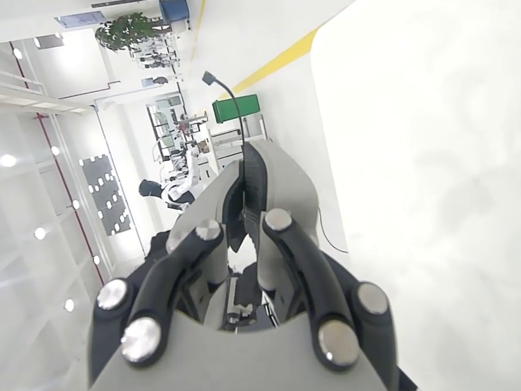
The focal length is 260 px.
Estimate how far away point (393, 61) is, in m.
0.30
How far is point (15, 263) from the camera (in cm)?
462.3
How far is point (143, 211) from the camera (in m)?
7.01
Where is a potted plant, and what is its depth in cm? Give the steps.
Location: (120, 33)
Edge pixels: (100, 43), (153, 20)
Size in pixels = sqrt((153 - 100)^2 + (43 - 20)^2) = 58 px
Physical size: about 112.2 cm
Distance = focal length * physical size / size in pixels = 260 * 112.2 / 58 = 503.0 cm
